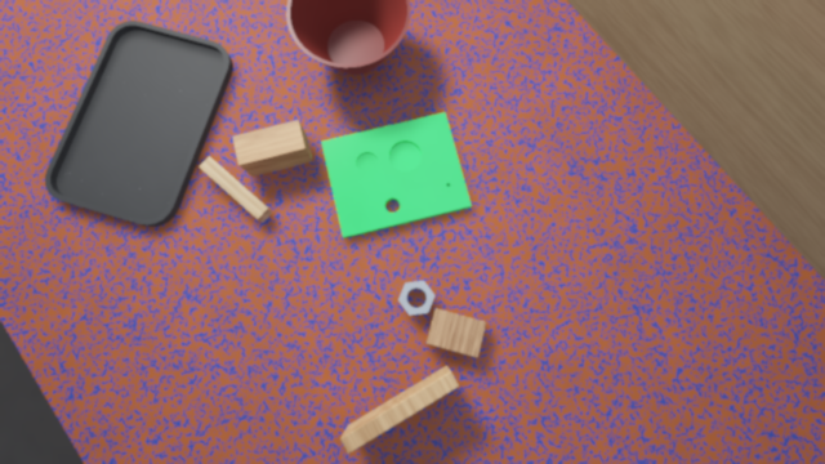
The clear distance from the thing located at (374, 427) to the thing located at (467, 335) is 16 mm.
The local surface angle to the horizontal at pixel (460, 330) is 0 degrees.
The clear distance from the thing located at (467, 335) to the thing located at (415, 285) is 6 mm.
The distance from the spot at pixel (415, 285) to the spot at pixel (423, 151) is 145 mm.
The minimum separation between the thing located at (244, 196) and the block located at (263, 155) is 13 mm.
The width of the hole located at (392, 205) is 16 mm.
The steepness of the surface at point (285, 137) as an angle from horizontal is 0 degrees.
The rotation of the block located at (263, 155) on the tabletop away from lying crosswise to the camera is 15 degrees.
